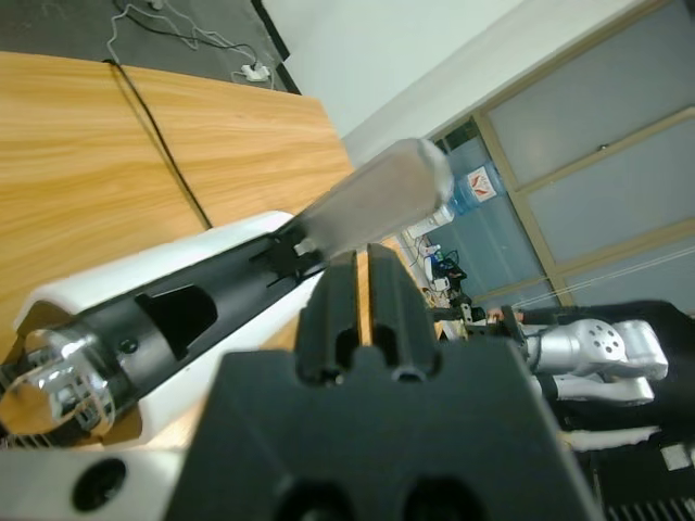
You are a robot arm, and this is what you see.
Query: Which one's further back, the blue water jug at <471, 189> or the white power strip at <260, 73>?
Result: the blue water jug
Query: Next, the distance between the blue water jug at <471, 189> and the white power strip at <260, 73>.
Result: 61.0 inches
